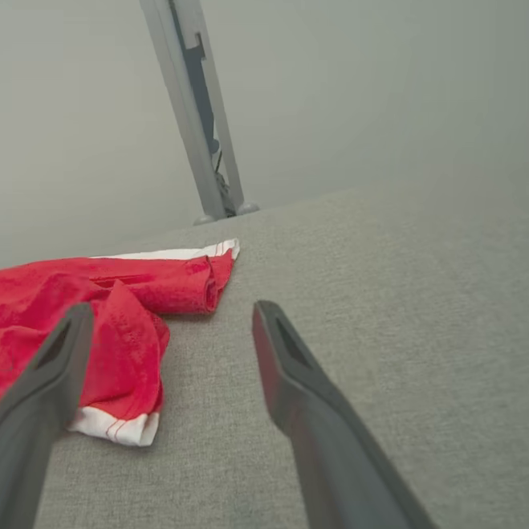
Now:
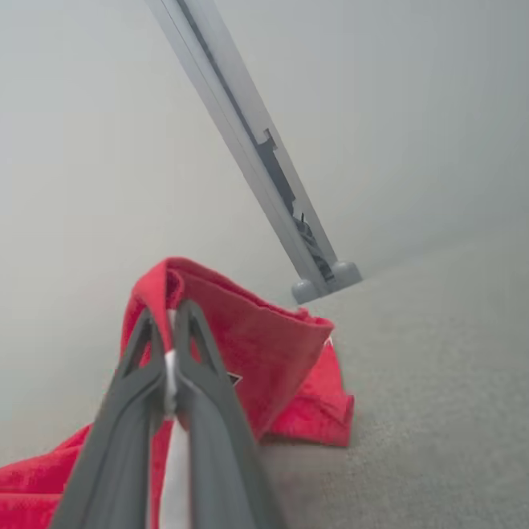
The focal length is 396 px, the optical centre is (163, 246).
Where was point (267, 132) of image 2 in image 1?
[198, 37]
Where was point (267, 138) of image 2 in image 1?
[197, 44]
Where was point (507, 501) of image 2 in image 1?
[386, 398]
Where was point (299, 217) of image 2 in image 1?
[214, 143]
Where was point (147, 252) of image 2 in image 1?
[43, 153]
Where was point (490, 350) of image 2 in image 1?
[384, 259]
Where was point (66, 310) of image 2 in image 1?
out of view
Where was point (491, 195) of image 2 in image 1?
[396, 156]
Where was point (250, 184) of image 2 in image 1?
[169, 94]
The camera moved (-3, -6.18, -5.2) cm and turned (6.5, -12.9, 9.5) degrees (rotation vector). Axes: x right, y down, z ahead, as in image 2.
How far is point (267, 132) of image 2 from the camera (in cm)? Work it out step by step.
Match in image 1: (198, 37)
Lens distortion: small
Corrected for the turn = (198, 37) rotated by (-6.5, 12.9, -9.5) degrees = (255, 75)
Disparity in y = 75 - 132 = -57 px
Pixels from centre = 75 - 246 = -171 px
Depth = (focal length * move down - pixels from centre * move ahead) / disparity = (396 * (-6.18) - (-171) * (-5.2)) / (-57) = (-2447.28 - 889.2) / (-57) = -3336.48 / (-57) = 58.5 cm
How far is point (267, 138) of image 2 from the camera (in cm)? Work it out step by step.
Match in image 1: (197, 44)
Lens distortion: small
Corrected for the turn = (197, 44) rotated by (-6.5, 12.9, -9.5) degrees = (255, 82)
Disparity in y = 82 - 138 = -56 px
Pixels from centre = 82 - 246 = -164 px
Depth = (focal length * move down - pixels from centre * move ahead) / disparity = (396 * (-6.18) - (-164) * (-5.2)) / (-56) = (-2447.28 - 852.8) / (-56) = -3300.08 / (-56) = 58.9 cm
